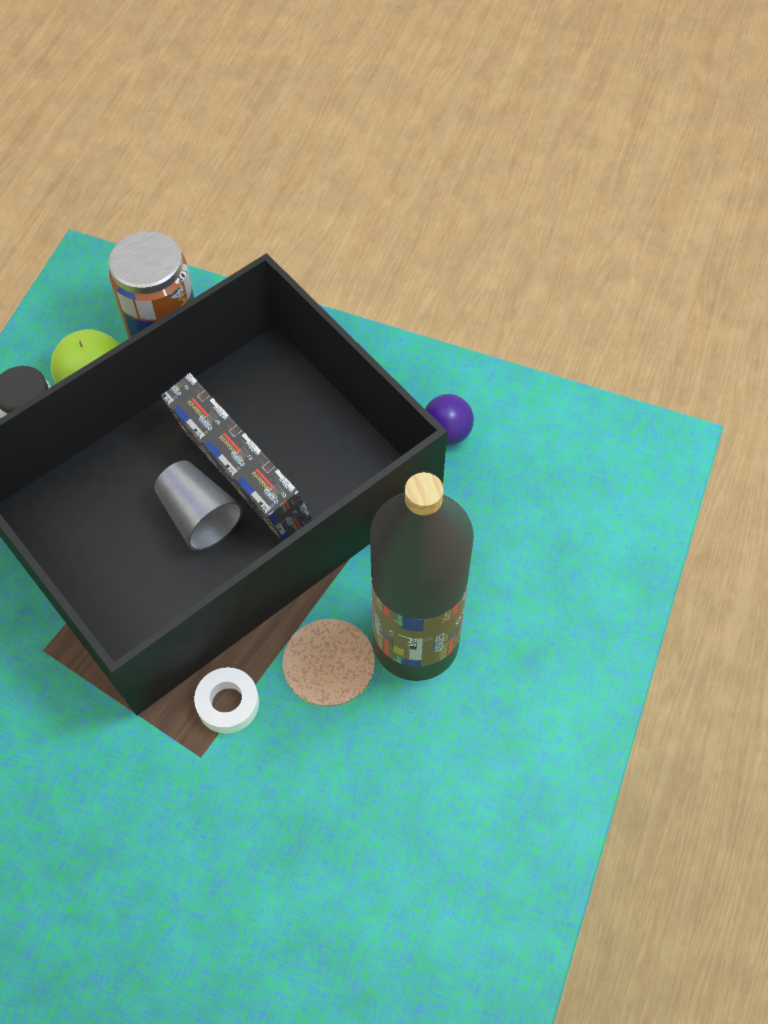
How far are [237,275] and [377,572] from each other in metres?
0.434

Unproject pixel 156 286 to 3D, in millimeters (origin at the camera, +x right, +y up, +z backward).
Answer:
(-238, 236, -1243)

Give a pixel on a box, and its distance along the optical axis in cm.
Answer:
(237, 458), 120.3 cm

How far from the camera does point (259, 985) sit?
1.053 m

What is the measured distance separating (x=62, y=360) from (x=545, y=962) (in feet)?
2.580

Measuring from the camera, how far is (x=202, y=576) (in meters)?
1.241

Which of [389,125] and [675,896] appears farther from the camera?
[389,125]

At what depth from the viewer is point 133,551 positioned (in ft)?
4.119

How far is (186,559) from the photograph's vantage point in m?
1.251

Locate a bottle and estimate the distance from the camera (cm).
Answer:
(419,579), 98.3 cm

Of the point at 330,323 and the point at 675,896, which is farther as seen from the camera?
the point at 675,896

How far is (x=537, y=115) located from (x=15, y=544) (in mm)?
2023

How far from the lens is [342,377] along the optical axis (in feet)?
4.316

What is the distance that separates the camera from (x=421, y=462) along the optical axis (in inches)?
47.23

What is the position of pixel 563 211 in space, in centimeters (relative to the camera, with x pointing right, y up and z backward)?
(39.7, 66.4, -262.5)

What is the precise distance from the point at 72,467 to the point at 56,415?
8.2 centimetres

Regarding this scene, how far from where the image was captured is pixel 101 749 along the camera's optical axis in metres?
1.156

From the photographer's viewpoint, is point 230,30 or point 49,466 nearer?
point 49,466

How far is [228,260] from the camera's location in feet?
8.403
